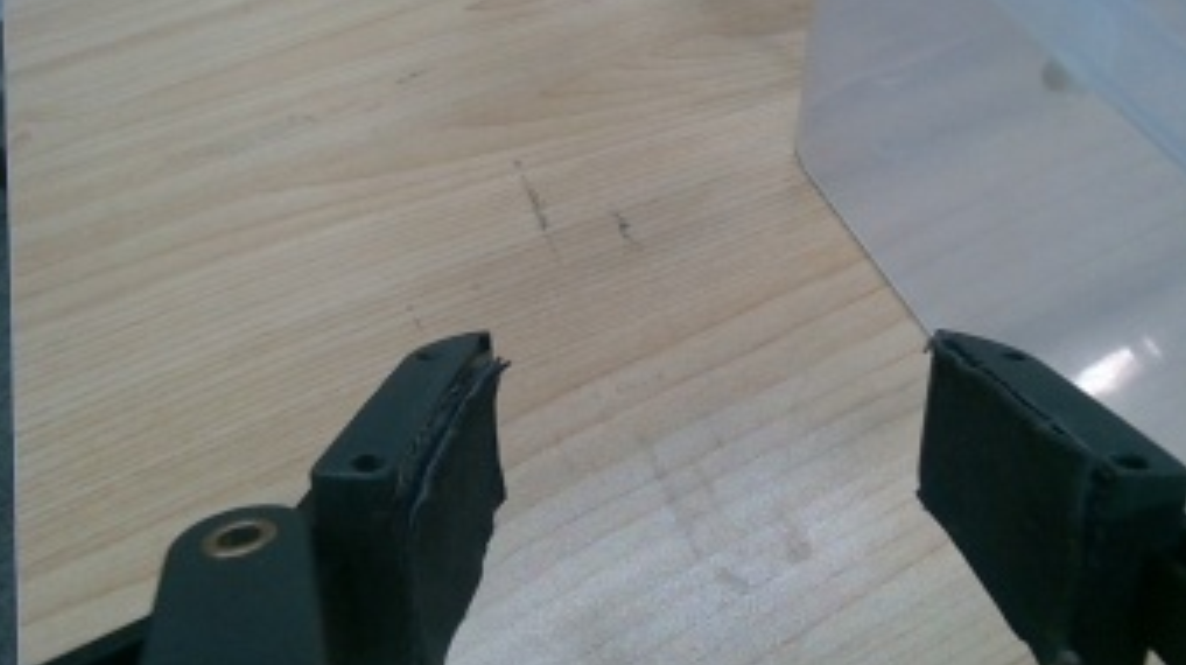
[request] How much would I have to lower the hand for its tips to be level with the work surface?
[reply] 6.9 cm
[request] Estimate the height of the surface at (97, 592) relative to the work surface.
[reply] 0.0 cm
